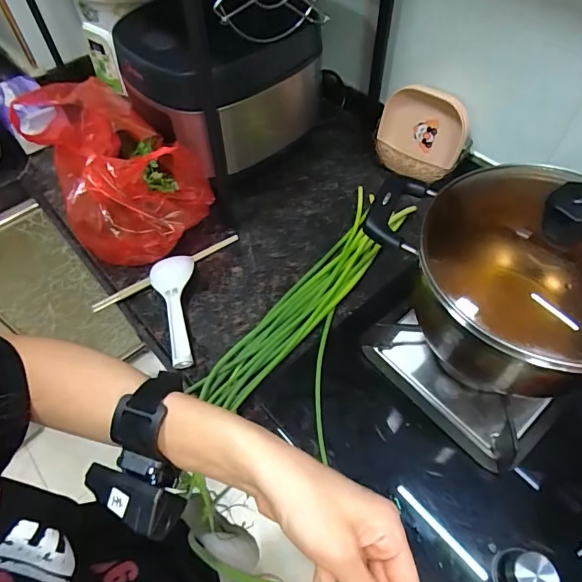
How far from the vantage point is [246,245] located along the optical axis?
25.92 inches

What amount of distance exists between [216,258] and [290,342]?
0.608ft

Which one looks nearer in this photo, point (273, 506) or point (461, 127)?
point (273, 506)

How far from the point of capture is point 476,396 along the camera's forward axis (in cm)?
51.9

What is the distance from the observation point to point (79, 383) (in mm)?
297

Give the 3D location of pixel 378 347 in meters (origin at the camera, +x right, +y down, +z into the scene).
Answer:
(0.112, 0.072, 0.550)

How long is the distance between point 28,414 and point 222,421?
0.148m

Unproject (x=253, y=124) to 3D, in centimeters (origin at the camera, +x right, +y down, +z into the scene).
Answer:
(-7.5, -33.0, 85.1)

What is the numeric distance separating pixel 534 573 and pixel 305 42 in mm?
636

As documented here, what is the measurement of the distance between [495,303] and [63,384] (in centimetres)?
46.7

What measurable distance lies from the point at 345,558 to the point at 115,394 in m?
0.176

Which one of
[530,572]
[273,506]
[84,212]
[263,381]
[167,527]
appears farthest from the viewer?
[84,212]

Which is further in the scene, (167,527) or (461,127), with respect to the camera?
(461,127)

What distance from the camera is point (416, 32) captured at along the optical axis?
0.685 m

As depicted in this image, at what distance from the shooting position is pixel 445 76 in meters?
0.730

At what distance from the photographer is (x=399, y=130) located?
0.715 meters

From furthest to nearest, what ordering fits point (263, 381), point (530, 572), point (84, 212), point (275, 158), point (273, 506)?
1. point (275, 158)
2. point (84, 212)
3. point (263, 381)
4. point (530, 572)
5. point (273, 506)

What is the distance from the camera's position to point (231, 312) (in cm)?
59.6

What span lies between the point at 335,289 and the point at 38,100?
51.6 cm

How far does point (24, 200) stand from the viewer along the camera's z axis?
2.548 ft

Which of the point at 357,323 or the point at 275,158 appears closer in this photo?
the point at 357,323

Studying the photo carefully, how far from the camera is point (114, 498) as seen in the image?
0.931ft

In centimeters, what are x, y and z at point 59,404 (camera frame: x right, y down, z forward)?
(-16.2, 8.0, 30.2)
